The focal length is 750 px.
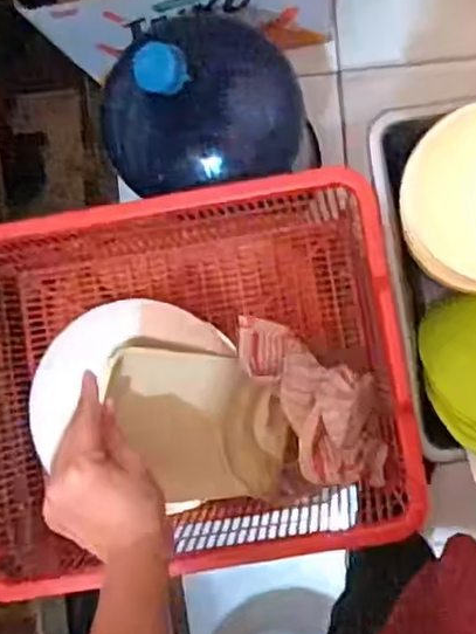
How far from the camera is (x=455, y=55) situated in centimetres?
129.9

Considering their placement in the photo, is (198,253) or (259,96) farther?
(259,96)

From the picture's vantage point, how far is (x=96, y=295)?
767mm

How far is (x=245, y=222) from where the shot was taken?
2.464ft

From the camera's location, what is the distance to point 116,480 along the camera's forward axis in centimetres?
53.8

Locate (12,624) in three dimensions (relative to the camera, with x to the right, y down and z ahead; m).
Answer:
(-0.234, 0.322, 0.851)

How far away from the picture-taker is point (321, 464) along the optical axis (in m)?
0.681

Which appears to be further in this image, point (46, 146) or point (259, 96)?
point (46, 146)

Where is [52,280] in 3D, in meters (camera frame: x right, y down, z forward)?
(-0.185, -0.038, 0.784)

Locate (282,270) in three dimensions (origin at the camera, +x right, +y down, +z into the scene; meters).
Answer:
(0.044, -0.046, 0.739)

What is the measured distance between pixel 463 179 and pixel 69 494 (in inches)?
14.78

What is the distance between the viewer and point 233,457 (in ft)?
2.204

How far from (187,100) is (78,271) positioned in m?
0.346

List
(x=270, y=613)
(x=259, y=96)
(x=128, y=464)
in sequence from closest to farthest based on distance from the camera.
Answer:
(x=128, y=464)
(x=259, y=96)
(x=270, y=613)

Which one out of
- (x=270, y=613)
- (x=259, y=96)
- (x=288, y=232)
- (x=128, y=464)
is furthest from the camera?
(x=270, y=613)

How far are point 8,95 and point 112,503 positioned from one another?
34.84 inches

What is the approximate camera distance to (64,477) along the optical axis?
53.0 cm

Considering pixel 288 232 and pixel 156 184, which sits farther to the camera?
pixel 156 184

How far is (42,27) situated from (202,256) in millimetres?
556

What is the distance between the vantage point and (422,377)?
64.2 cm

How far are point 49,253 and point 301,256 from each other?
0.253 m

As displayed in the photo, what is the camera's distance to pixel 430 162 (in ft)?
1.942

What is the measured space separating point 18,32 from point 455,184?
2.882 feet
